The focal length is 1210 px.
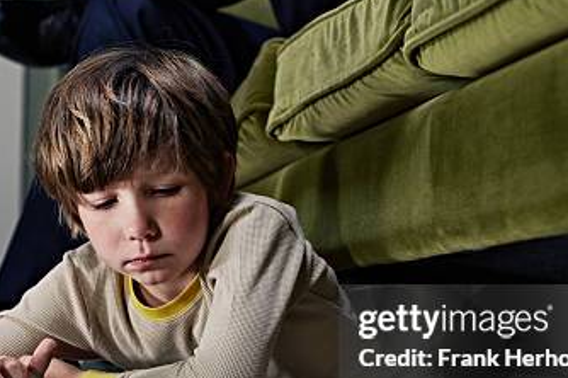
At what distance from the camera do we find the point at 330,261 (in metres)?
1.10

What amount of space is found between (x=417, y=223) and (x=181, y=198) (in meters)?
0.19

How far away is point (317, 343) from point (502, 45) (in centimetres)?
28

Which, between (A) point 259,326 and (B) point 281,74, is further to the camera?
(B) point 281,74

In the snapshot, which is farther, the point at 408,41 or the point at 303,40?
the point at 303,40

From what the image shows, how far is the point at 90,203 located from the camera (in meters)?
0.87

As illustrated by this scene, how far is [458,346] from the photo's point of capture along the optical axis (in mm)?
1003

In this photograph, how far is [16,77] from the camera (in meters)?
2.35

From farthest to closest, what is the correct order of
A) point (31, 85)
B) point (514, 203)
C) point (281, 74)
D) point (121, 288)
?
point (31, 85) → point (281, 74) → point (121, 288) → point (514, 203)

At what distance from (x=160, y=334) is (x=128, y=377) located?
61 millimetres

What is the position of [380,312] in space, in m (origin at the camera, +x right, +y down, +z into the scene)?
(0.08, 0.11, 1.04)

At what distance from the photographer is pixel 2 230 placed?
7.64 feet

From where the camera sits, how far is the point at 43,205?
123cm

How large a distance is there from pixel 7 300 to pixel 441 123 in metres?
0.56

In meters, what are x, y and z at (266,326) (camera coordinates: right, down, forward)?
(-0.01, 0.09, 0.82)

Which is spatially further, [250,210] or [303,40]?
[303,40]

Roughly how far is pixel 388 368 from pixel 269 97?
0.34 meters

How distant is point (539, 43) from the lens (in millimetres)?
768

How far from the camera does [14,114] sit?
2.35 metres

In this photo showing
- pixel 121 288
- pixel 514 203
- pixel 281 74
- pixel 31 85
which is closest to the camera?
pixel 514 203

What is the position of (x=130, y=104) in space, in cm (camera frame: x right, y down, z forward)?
(-11, -6, 87)

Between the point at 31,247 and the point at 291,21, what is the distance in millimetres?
352

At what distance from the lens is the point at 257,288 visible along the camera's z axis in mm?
828
